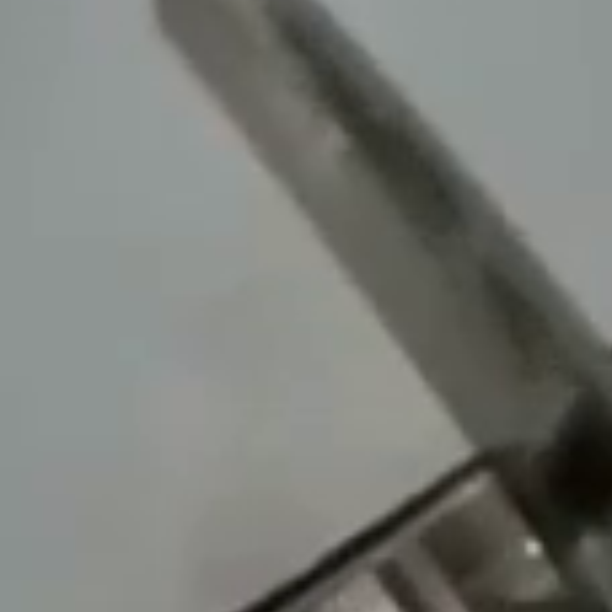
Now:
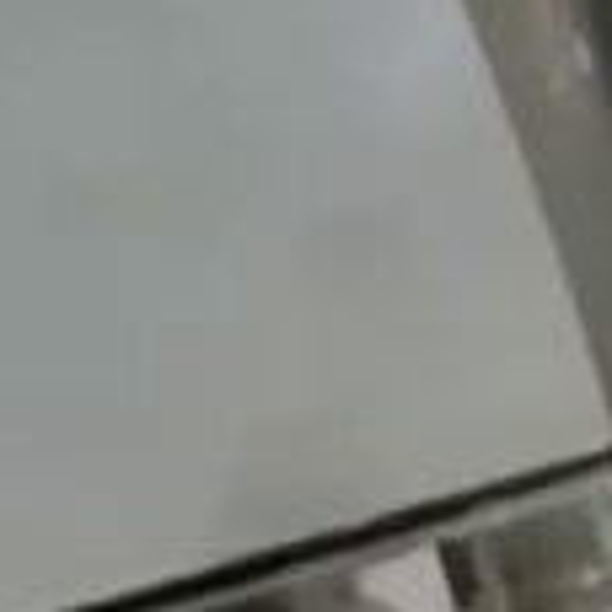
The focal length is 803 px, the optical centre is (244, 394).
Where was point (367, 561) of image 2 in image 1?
[320, 599]
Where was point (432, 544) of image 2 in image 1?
[367, 571]
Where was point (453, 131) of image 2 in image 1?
[284, 205]
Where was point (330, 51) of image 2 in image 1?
[158, 167]
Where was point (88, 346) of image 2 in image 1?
[25, 487]
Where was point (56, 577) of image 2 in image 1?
out of view
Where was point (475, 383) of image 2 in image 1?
[365, 417]
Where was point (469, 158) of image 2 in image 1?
[304, 224]
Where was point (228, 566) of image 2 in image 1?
out of view
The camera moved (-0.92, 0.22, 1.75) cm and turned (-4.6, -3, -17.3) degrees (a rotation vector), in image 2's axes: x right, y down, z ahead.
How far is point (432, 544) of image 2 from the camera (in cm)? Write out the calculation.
In image 1: (367, 571)
Lens distortion: small
Without the rotation = (367, 571) rotated by (4.6, 3, 17.3) degrees = (359, 541)
Disparity in x = 359 - 432 = -73 px
Pixels from centre = 359 - 244 = 115 px
Depth = (focal length * move right - pixels from centre * move ahead) / disparity = (803 * (-0.92) - 115 * 1.75) / (-73) = (-738.76 - 201.25) / (-73) = -940.01 / (-73) = 12.9 cm
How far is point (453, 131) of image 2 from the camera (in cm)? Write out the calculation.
In image 1: (284, 205)
Lens distortion: too large to triangulate
Estimated depth ~ 14.9 cm
